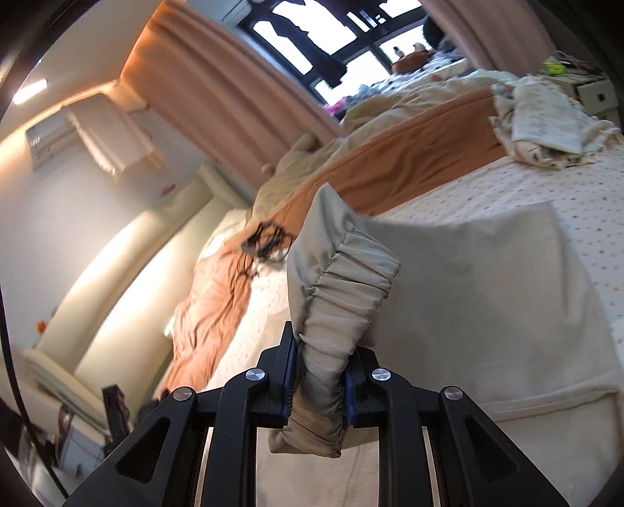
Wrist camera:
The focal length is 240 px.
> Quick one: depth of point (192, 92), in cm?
Approximately 120.4 cm.
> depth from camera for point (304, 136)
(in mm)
Approximately 1378 mm.
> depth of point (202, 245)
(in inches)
Approximately 55.5 in.
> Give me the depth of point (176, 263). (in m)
Approximately 1.242 m.
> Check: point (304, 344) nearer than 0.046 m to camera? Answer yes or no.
No.
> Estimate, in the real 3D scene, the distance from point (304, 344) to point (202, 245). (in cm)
Approximately 150.9 cm.
